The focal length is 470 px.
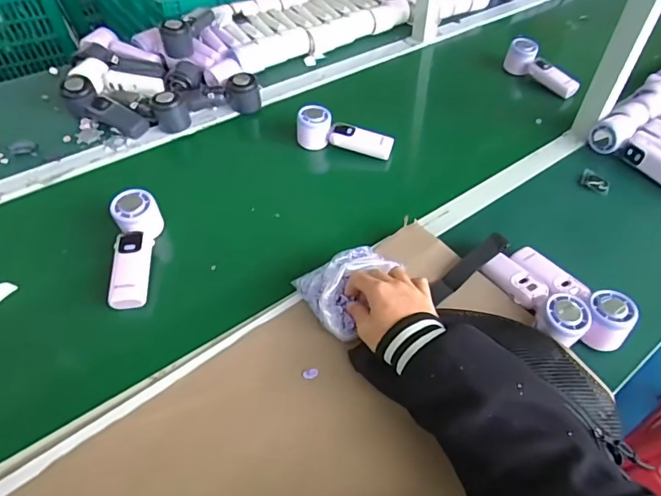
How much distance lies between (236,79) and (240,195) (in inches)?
9.02

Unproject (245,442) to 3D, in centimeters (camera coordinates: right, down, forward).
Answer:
(-8.7, 20.2, 49.7)

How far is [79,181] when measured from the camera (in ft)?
2.49

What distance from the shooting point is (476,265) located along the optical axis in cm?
60.6

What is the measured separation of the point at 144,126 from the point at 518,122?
757mm

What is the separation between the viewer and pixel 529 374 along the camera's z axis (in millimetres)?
429

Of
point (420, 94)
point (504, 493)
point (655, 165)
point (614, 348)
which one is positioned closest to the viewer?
point (504, 493)

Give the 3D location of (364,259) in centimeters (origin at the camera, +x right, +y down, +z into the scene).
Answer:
(4.2, 1.3, 57.2)

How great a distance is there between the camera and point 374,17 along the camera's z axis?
3.417ft

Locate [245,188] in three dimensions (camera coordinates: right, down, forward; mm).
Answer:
(-169, -120, 963)

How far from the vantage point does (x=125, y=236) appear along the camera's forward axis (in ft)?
2.10

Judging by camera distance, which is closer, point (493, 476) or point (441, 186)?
point (493, 476)

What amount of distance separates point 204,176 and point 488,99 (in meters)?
0.65

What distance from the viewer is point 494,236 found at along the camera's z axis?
621 mm

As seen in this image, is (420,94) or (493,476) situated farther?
(420,94)

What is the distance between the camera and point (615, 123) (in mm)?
784

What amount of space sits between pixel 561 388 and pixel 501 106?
0.76 m

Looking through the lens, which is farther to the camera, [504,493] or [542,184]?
[542,184]

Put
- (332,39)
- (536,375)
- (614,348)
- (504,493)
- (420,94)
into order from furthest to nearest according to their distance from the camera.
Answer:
(420,94) → (332,39) → (614,348) → (536,375) → (504,493)

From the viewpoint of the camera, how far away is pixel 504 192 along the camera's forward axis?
0.74m

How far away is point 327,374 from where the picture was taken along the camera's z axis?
1.737 feet

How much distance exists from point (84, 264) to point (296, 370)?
365 millimetres

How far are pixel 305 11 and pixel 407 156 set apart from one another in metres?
0.43
